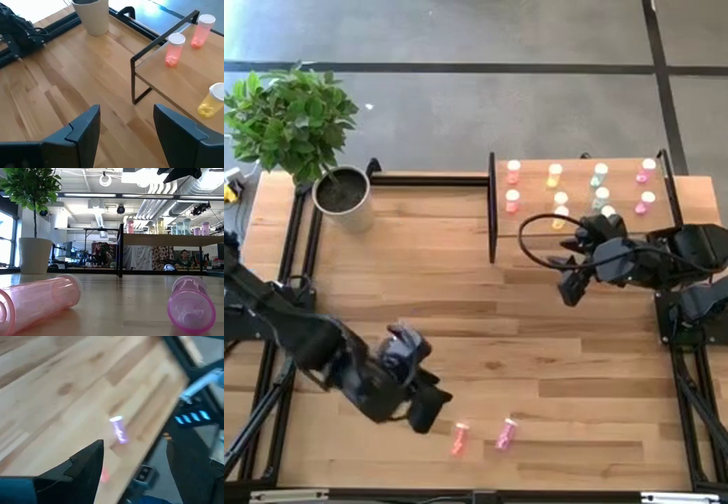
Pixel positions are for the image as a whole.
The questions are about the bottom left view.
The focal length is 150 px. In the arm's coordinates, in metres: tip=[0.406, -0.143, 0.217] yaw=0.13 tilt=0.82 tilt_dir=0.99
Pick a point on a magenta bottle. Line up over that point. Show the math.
Magenta bottle: at (119, 429)
Spot straight below the gripper: (62, 453)
Gap right in the picture ≈ 0.127 m
Gap up in the picture ≈ 0.061 m
Picture right, in the arm's axes = (cos(yaw), sin(yaw)) = (cos(0.13), sin(0.13)) = (0.992, 0.130)
Picture up, in the arm's axes = (-sin(yaw), cos(yaw)) = (-0.130, 0.992)
Move = gap right · picture right + gap up · picture up = 0.127 · (0.992, 0.130) + 0.061 · (-0.130, 0.992) = (0.118, 0.077) m
Goal = tip + move = (0.406, -0.143) + (0.118, 0.077) = (0.524, -0.066) m
Length of the move = √(0.118² + 0.077²) = 0.141 m
Lined up to begin with (within 0.02 m)? 0.141 ≥ 0.02, so no
